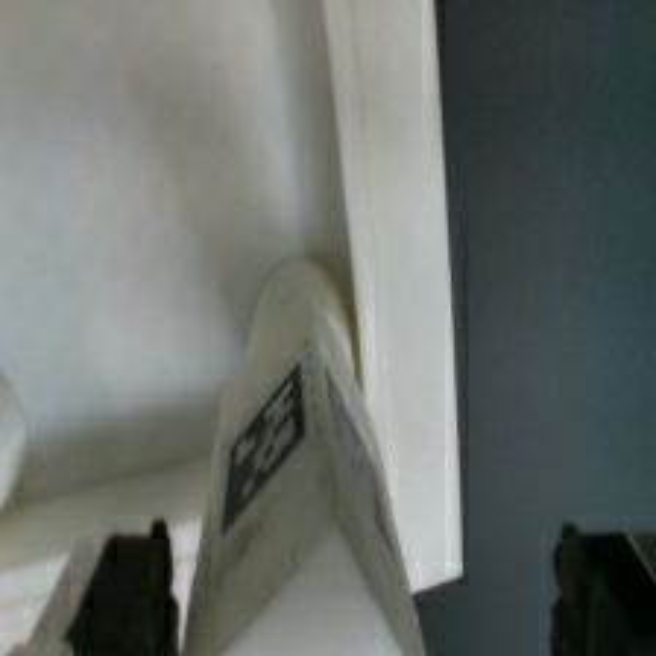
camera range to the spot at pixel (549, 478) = 17.9 cm
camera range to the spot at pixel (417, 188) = 12.6 cm
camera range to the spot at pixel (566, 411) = 17.4 cm
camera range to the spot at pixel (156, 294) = 15.5 cm
